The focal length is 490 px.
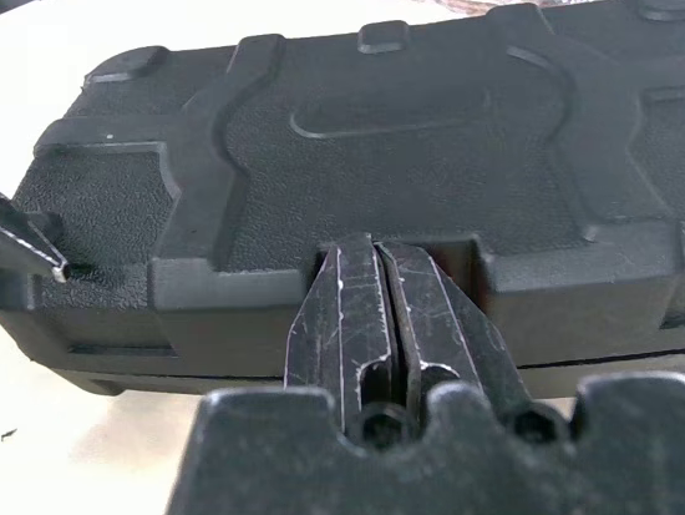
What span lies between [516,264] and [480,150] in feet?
0.118

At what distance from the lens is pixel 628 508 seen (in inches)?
1.59

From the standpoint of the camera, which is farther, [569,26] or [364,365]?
[569,26]

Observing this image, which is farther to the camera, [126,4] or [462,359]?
[126,4]

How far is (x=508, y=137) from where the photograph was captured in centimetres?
12.3

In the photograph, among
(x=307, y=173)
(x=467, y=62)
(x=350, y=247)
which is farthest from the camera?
(x=467, y=62)

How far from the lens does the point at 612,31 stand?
14.9cm

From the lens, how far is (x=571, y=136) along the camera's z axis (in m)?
0.120

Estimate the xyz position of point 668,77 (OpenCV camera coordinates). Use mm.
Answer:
(87, -48, 130)

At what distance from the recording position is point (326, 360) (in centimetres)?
6.5

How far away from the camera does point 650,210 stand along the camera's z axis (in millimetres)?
101

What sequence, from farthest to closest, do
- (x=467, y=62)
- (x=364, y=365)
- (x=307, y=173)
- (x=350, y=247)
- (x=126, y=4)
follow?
(x=126, y=4), (x=467, y=62), (x=307, y=173), (x=350, y=247), (x=364, y=365)

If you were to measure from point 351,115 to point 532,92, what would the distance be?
1.99 inches

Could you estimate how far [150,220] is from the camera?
12.2 cm

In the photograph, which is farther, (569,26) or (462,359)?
(569,26)

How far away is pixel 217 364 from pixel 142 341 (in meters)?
0.019

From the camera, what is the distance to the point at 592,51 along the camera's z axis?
0.466ft

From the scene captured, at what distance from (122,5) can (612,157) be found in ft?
1.162

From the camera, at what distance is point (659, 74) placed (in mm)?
131

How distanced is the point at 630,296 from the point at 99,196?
130 millimetres

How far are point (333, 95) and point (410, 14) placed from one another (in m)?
0.151

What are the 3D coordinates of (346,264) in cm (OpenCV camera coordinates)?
(0.1, 0.1, 9.0)

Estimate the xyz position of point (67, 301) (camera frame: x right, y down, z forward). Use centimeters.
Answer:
(-6.4, 1.0, 11.3)
